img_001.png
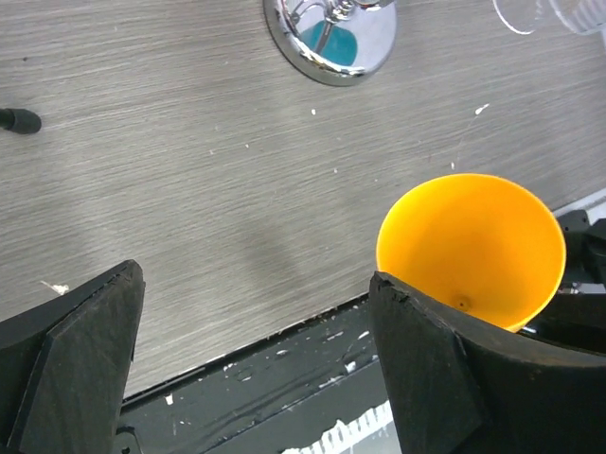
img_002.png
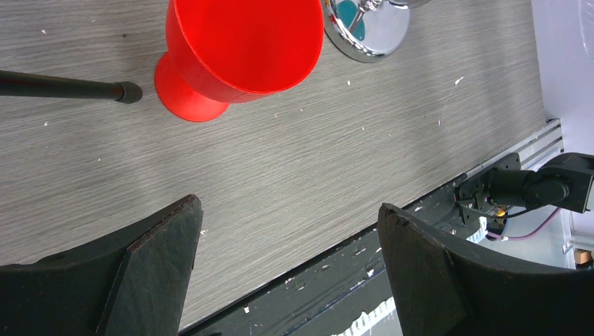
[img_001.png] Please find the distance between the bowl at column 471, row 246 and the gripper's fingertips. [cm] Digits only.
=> 13.9
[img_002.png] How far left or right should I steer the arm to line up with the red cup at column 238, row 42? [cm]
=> 3.9 to the left
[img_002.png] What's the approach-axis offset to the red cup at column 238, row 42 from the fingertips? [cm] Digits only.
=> 13.2
